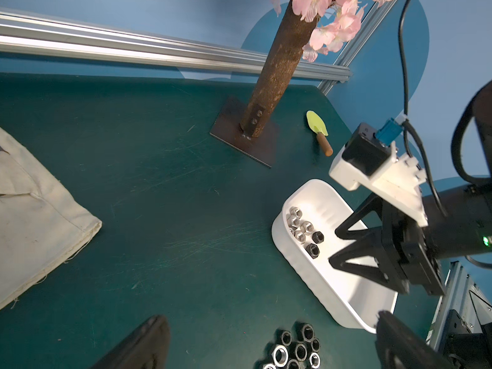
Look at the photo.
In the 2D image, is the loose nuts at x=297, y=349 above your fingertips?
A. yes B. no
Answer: B
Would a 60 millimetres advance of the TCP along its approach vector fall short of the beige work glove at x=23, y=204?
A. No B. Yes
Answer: B
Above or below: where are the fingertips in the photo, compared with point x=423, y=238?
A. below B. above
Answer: A
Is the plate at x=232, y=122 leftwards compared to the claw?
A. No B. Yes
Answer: B
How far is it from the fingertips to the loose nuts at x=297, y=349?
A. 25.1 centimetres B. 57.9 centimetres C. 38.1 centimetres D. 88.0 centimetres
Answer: A
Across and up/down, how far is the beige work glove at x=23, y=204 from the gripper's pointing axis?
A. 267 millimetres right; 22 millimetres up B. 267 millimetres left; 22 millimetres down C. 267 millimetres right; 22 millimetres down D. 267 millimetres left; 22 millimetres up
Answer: B
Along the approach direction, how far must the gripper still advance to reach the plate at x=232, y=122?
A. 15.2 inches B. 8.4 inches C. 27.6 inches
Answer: A
